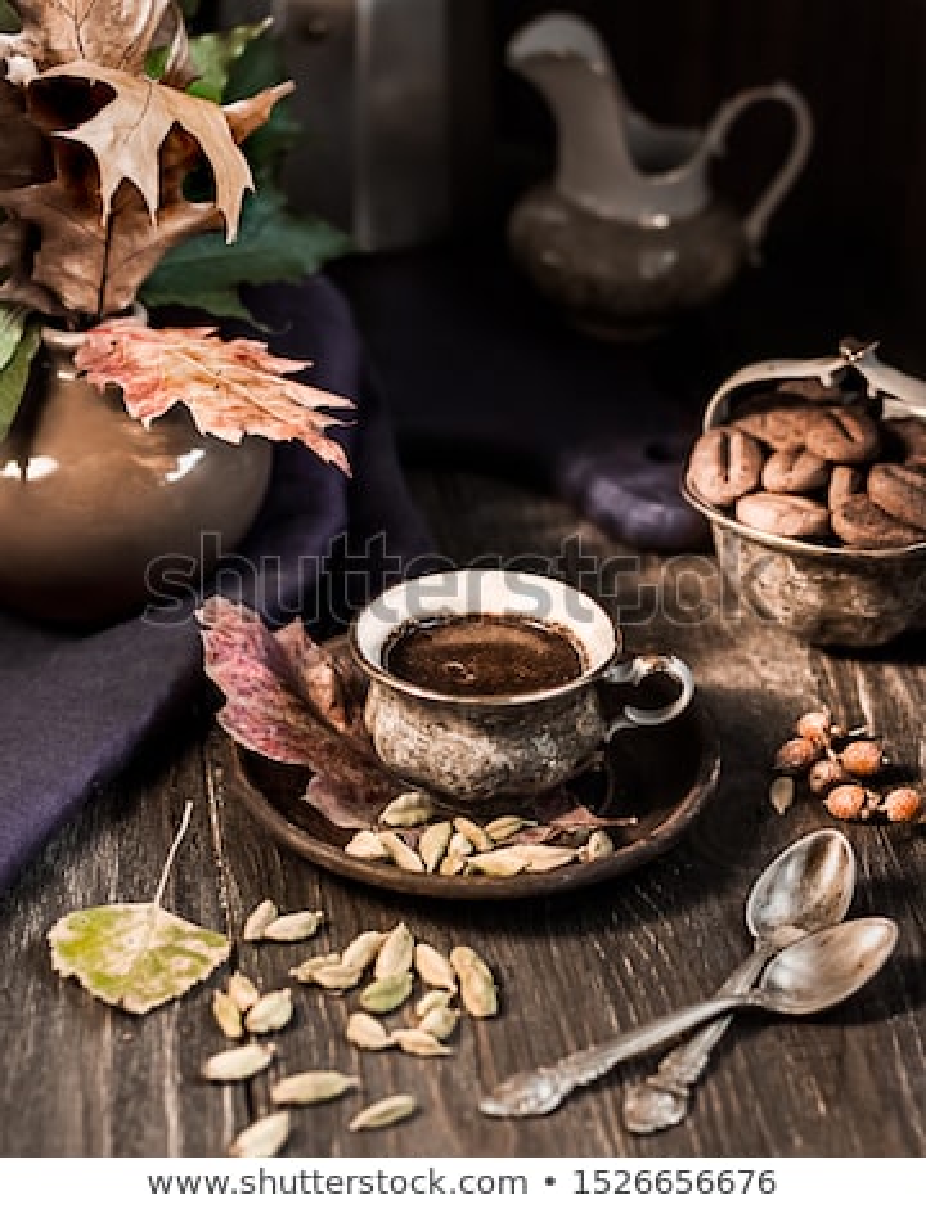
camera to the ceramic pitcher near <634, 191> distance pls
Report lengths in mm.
Maybe 938 millimetres.

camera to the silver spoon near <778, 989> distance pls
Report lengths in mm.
Maybe 660 millimetres.

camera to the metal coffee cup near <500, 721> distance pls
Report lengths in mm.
Maybe 689 millimetres.

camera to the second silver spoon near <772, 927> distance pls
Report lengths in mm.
Maybe 682 millimetres.

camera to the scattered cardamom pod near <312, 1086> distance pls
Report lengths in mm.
Maybe 636 millimetres.

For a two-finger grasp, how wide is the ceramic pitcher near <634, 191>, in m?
About 0.100 metres, judging by the image.

